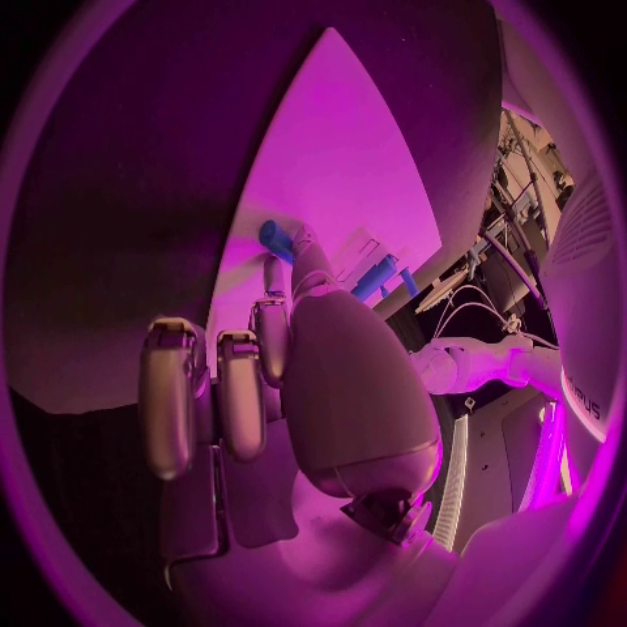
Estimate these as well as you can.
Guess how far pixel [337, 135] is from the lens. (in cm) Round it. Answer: 8
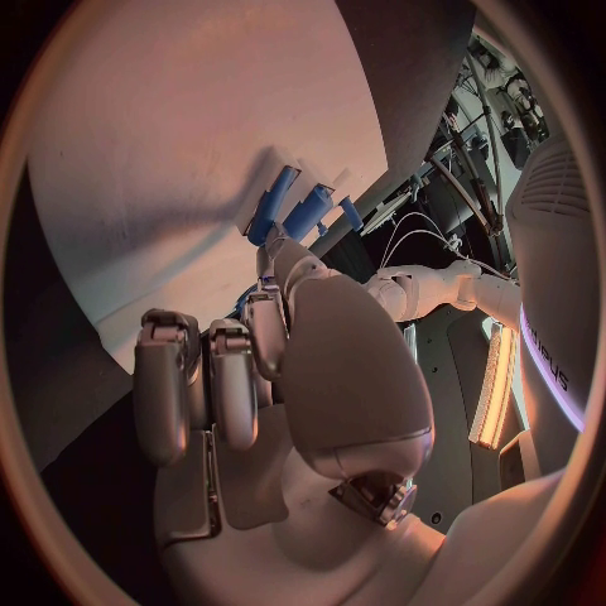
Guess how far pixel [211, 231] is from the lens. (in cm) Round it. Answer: 11
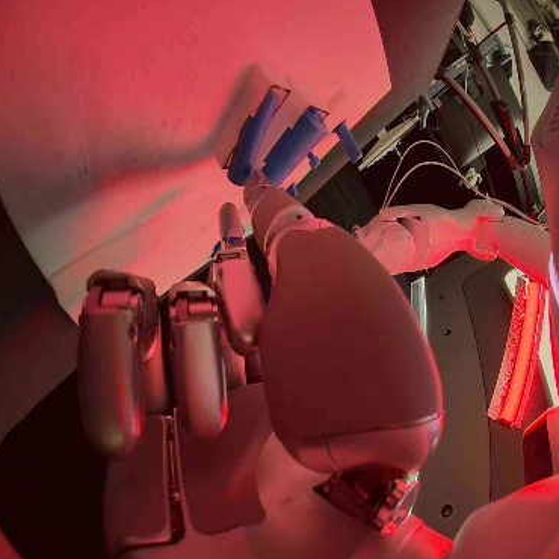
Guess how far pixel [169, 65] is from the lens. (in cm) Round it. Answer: 5
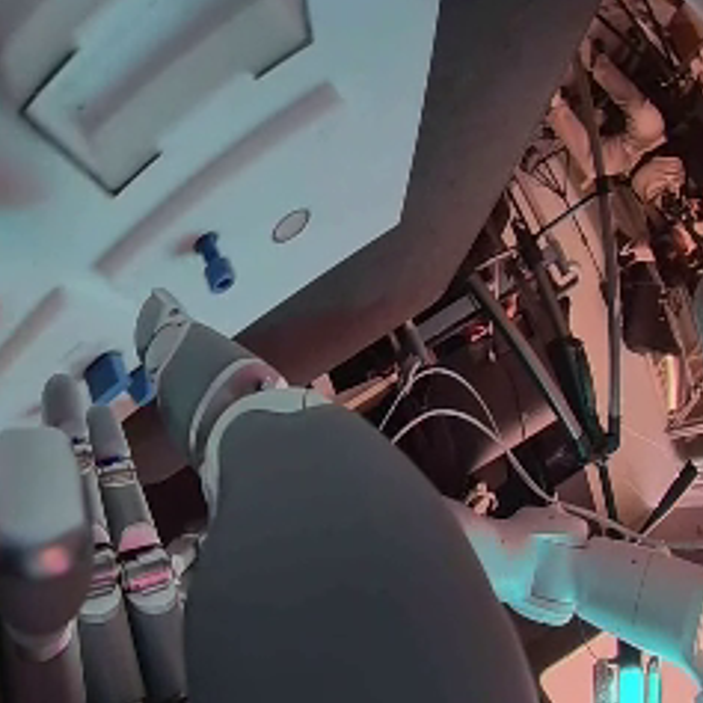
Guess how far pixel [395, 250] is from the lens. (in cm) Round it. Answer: 38
